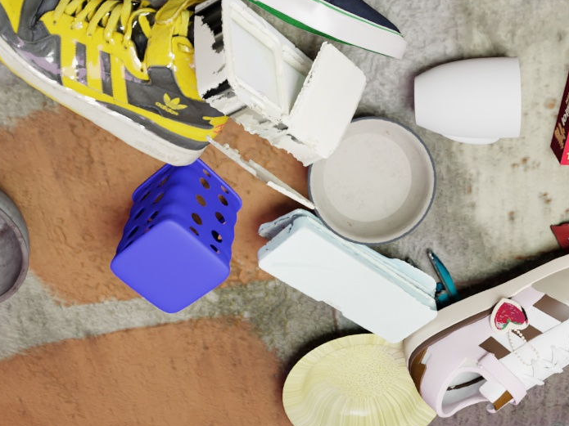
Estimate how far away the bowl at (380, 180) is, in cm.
69.6
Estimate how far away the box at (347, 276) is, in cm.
73.7
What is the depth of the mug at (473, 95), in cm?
68.2
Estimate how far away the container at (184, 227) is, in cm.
69.4
